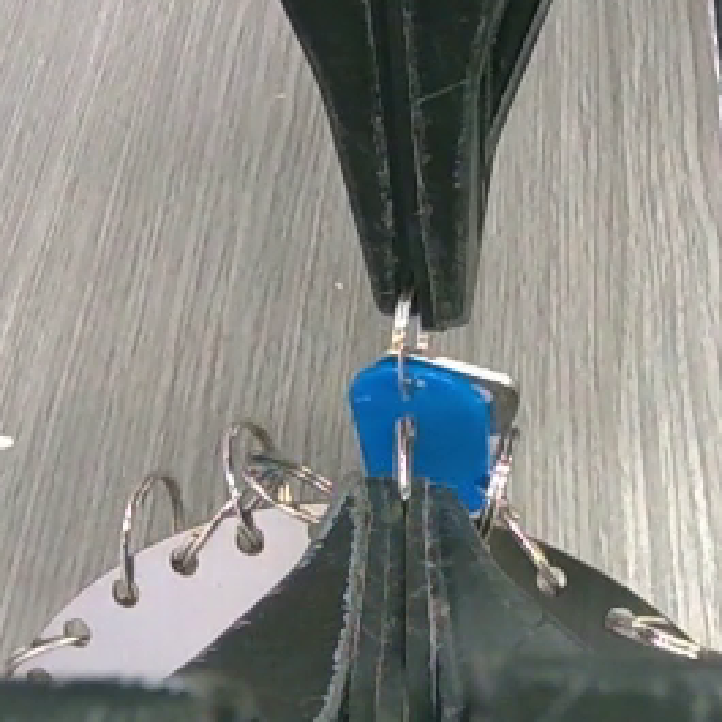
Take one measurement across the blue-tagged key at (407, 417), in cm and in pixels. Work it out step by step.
True size ~ 2.3 cm
Edges: (349, 397), (494, 447)
Size in pixels = sqrt((494 - 349)**2 + (447 - 397)**2) = 153 px
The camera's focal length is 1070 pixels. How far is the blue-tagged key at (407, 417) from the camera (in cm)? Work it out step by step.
Depth = focal length * true size / size in pixels = 1070 * 2.3 / 153 = 16.1 cm
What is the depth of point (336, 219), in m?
0.303
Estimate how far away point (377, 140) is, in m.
0.136
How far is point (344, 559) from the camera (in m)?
0.110
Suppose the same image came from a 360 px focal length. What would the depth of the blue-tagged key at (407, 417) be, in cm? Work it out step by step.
Depth = focal length * true size / size in pixels = 360 * 2.3 / 153 = 5.4 cm
